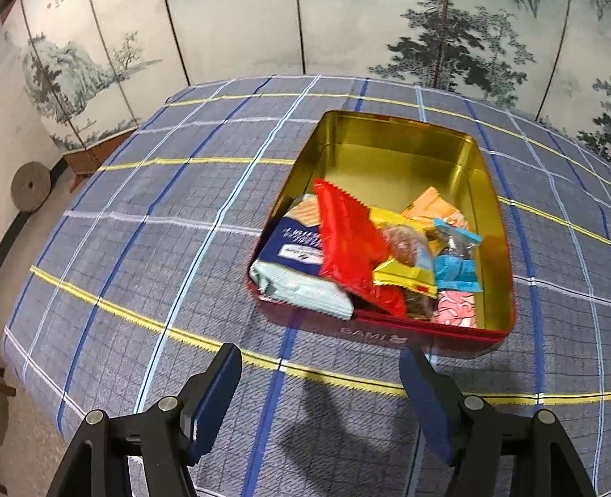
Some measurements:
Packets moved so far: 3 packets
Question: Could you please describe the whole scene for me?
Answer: A rectangular tin with a golden inside and a dark red outside sits on a table covered with a grey-blue checked cloth, holding several colourful packets. Two dark gripper fingers reach in from the bottom of the view. Behind the table are pale panels decorated with trees and a landscape.

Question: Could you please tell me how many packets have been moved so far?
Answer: So far, 3 packets have been moved.

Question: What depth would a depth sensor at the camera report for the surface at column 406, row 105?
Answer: Seen from the camera, the surface at column 406, row 105 lies at a depth of 40.0 centimetres.

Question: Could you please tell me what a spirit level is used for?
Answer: A spirit level is used to check whether a surface is perfectly horizontal or vertical.

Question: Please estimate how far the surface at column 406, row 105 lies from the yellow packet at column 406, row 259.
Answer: The surface at column 406, row 105 and the yellow packet at column 406, row 259 sit about 37.2 centimetres from each other.

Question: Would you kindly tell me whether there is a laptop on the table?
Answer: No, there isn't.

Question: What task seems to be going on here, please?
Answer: The gripper seems to be picking packets out of the tin or putting them into it.

